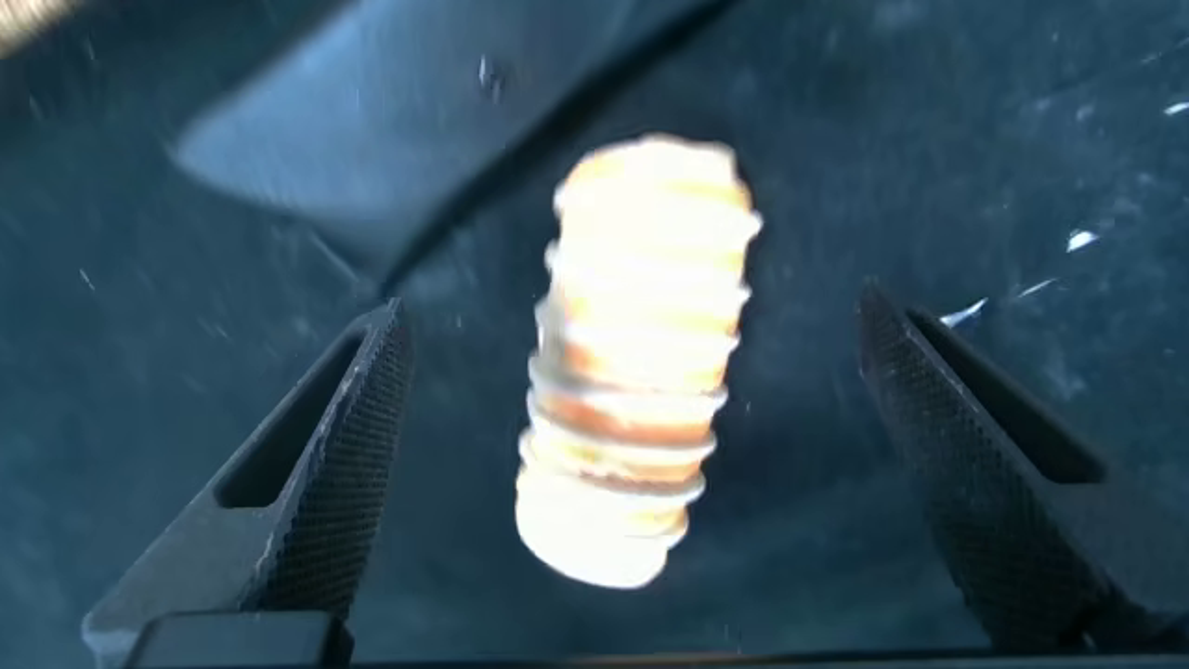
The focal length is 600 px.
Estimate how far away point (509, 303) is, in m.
0.205
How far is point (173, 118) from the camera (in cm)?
20.0
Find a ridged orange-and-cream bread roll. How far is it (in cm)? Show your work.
Position in the image: (638, 313)
Endpoints: (596, 584), (670, 137)
Size in pixels = √((670 − 596)² + (584 − 137)²) = 453 px
True size ≈ 13.8 cm
Depth = focal length × true size / size in pixels = 600 × 13.8 / 453 = 18.3 cm
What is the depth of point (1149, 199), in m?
0.191
